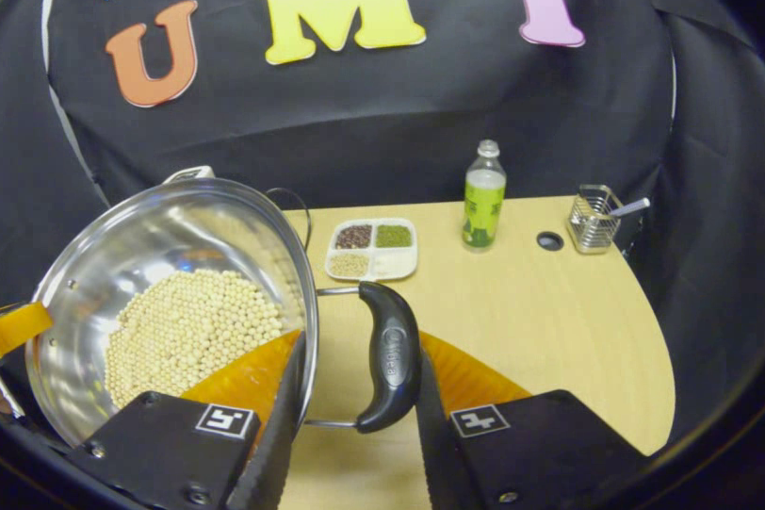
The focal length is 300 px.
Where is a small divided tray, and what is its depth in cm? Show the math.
Position in the image: (389, 263)
Edge pixels: (328, 249), (416, 249)
Span in the image = 416 - 328 = 88 px
Actual span ≈ 16.2 cm
Depth = focal length * actual span / span in the image = 300 * 16.2 / 88 = 55.2 cm
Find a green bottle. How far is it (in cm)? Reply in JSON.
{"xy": [485, 173], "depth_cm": 42.1}
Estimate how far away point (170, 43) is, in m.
0.527
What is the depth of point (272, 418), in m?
0.072
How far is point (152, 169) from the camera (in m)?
0.734
